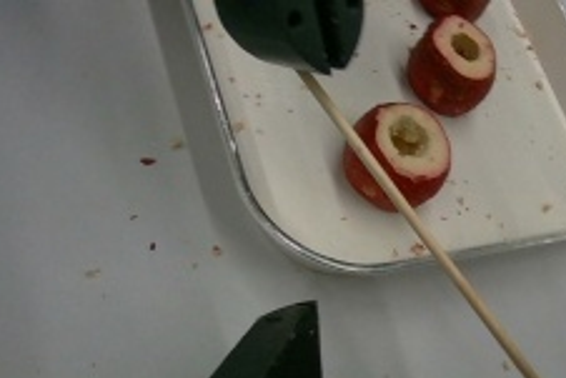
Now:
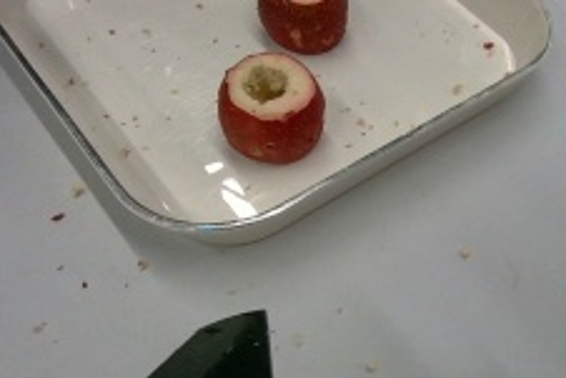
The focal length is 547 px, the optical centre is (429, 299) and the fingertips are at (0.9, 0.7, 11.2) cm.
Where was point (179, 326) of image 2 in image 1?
[232, 331]
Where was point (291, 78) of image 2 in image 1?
[432, 143]
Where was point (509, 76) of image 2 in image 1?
out of view
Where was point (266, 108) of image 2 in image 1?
[403, 162]
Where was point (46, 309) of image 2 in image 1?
[105, 255]
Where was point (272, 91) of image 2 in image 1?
[405, 142]
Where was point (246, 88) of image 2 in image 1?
[390, 132]
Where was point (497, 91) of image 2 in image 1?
out of view
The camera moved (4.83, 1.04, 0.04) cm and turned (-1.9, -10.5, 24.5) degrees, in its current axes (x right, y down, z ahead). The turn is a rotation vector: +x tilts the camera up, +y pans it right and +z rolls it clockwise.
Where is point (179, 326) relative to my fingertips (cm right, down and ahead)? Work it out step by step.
In image 1: (232, 331)
Lens distortion: small
With the camera's turn undone = (232, 331) rotated by (1.9, 10.5, -24.5) degrees = (362, 367)
Shift in x = 362 - 179 = 183 px
Pixels from centre = 362 - 429 = -67 px
Depth = (focal length * move right - pixels from centre * move ahead) / shift = (547 * 4.83 - (-67) * 0.04) / 183 = (2642.01 - (-2.68)) / 183 = 2644.69 / 183 = 14.5 cm
Right of the camera = (x - centre x) * depth / focal length = (179 - 429) * 14.5 / 547 = -6.6 cm
Down from the camera = (y - centre y) * depth / focal length = (326 - 299) * 14.5 / 547 = 0.7 cm
Offset = (right, down, depth) - fingertips = (-6.6, 0.7, 14.5) - (0.9, 0.7, 11.2) = (-7.5, 0.0, 3.3) cm
Between the fingers? no
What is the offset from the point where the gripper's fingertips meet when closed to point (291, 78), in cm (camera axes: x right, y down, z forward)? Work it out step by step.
In image 1: (432, 143)
Lens distortion: small
With the camera's turn undone = (432, 143) rotated by (1.9, 10.5, -24.5) degrees = (460, 114)
Shift in x = 460 - 291 = 169 px
Pixels from centre = 460 - 429 = 31 px
Depth = (focal length * move right - pixels from centre * move ahead) / shift = (547 * 4.83 - 31 * 0.04) / 169 = (2642.01 - 1.24) / 169 = 2640.77 / 169 = 15.6 cm
Right of the camera = (x - centre x) * depth / focal length = (291 - 429) * 15.6 / 547 = -3.9 cm
Down from the camera = (y - centre y) * depth / focal length = (78 - 299) * 15.6 / 547 = -6.3 cm
Offset = (right, down, depth) - fingertips = (-3.9, -6.3, 15.6) - (0.9, 0.7, 11.2) = (-4.8, -7.0, 4.4) cm
Between the fingers? no
